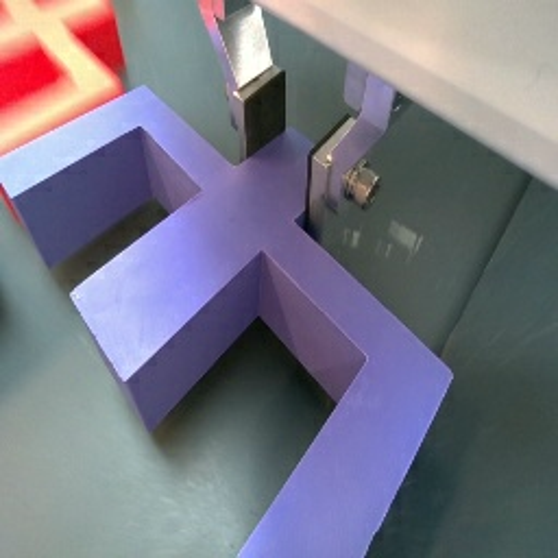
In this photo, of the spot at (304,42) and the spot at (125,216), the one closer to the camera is the spot at (125,216).
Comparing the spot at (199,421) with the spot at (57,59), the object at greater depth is the spot at (57,59).
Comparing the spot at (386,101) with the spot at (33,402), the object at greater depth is the spot at (33,402).
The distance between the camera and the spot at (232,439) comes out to 12.5 centimetres.
